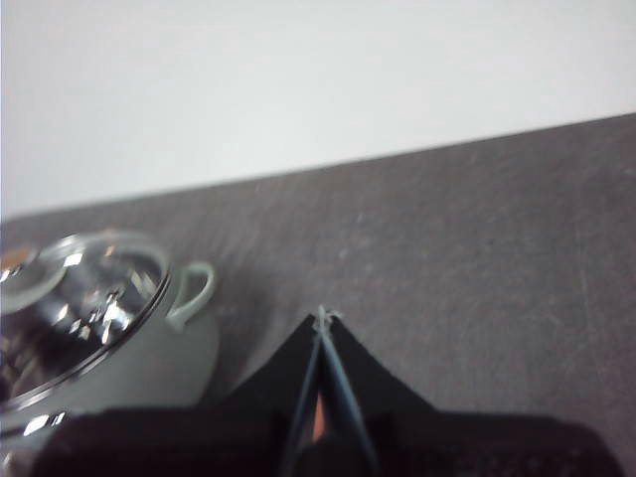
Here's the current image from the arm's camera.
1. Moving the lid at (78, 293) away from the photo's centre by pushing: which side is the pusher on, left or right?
right
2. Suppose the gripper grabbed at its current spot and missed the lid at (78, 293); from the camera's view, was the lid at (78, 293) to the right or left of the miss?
left
